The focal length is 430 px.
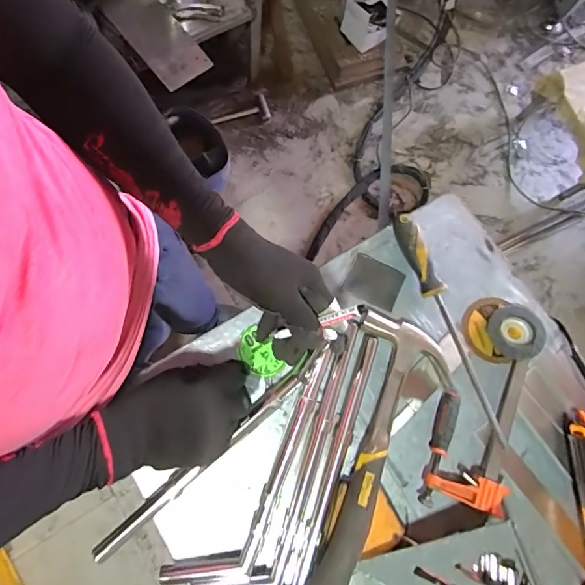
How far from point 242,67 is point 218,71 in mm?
107

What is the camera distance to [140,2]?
44.06 inches

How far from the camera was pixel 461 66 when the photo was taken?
169.6 cm

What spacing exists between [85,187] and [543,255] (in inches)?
64.58

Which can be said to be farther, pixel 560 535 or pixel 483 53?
pixel 483 53

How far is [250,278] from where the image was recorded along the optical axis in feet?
1.406

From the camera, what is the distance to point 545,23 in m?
1.760

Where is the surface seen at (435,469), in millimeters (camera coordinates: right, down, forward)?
(169, 208, 550)

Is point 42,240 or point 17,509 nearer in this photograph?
point 42,240

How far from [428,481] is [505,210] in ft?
4.445

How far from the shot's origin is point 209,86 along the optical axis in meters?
1.591

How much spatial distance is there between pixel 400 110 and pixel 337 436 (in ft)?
4.811

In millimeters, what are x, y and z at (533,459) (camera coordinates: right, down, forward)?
(291, 199, 570)

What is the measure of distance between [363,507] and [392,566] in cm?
6.9

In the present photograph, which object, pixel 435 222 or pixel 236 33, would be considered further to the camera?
pixel 236 33

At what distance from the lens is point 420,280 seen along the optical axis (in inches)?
22.85

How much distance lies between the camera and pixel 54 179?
0.304 m

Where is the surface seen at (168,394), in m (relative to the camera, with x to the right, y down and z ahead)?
(-0.127, 0.101, 0.436)

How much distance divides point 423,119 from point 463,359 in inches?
52.94

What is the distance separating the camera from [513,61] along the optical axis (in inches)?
67.84

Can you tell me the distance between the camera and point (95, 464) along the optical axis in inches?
15.86

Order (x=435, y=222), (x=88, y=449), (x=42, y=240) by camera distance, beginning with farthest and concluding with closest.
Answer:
(x=435, y=222), (x=88, y=449), (x=42, y=240)

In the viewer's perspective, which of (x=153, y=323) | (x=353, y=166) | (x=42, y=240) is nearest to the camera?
(x=42, y=240)
